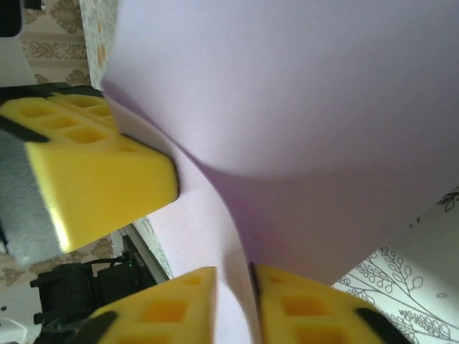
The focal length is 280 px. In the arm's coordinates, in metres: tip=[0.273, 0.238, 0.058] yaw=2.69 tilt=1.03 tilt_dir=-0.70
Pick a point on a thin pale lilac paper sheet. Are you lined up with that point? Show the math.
Thin pale lilac paper sheet: pixel (308, 107)
Where the gripper would land, going straight down: (237, 277)
Gap right in the image ≈ 0.008 m
Gap up in the image ≈ 0.055 m
Image right, in the arm's axes = (cos(yaw), sin(yaw)) = (cos(2.69), sin(2.69)) = (-0.900, 0.436)
Image up, in the arm's axes = (-sin(yaw), cos(yaw)) = (-0.436, -0.900)
Move = gap right × image right + gap up × image up = 0.008 × (-0.900, 0.436) + 0.055 × (-0.436, -0.900) = (-0.031, -0.046) m
New position = tip + move = (0.273, 0.238) + (-0.031, -0.046) = (0.242, 0.192) m
Length of the move = √((-0.031)² + (-0.046)²) = 0.055 m
Lined up (within 0.02 m)? 0.055 ≥ 0.02, so no
